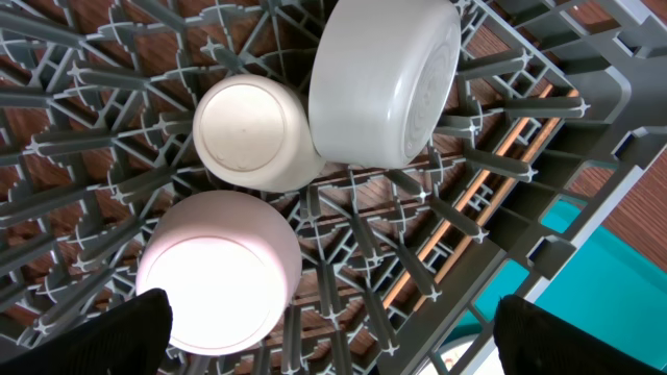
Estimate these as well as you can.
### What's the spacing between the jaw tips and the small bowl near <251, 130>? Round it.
About 11 cm.

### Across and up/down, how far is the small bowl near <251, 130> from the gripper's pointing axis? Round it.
Left 4 cm; up 2 cm.

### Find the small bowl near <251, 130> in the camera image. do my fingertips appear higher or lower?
Lower.

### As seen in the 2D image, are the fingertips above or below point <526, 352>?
Above.

